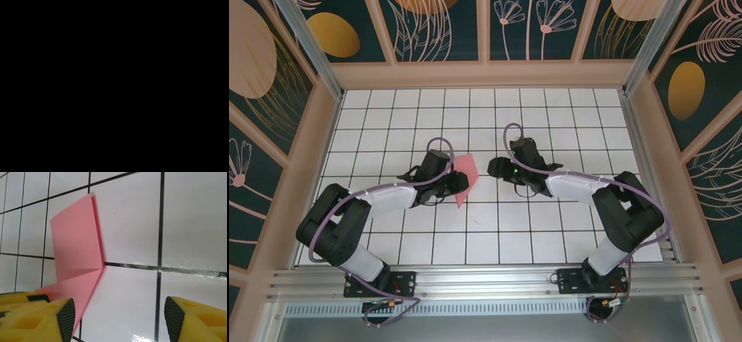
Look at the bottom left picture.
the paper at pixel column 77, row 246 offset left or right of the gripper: left 0.056 metres
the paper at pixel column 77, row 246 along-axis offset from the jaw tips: 0.123 metres
